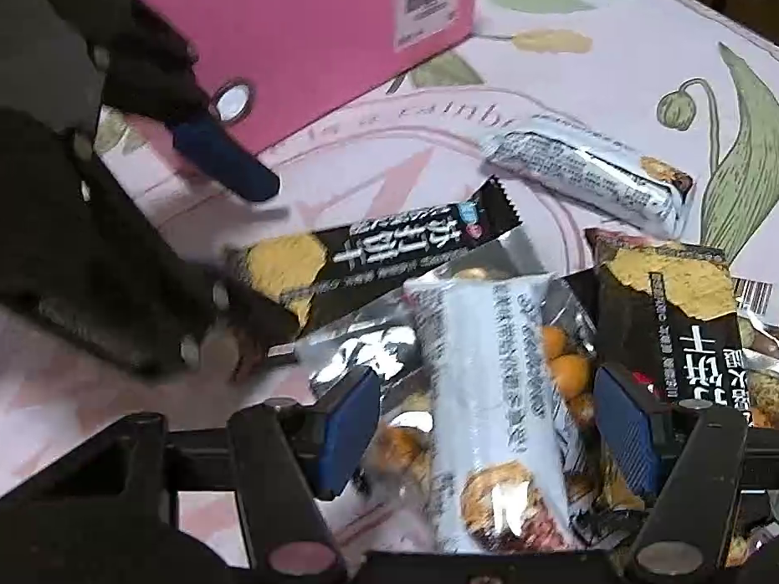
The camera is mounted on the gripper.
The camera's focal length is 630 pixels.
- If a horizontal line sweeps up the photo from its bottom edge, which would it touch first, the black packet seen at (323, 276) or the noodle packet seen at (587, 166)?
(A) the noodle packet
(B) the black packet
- B
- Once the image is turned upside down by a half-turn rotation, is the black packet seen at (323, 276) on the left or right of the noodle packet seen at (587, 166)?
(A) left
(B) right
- B
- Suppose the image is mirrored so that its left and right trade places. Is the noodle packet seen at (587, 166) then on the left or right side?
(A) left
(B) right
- A
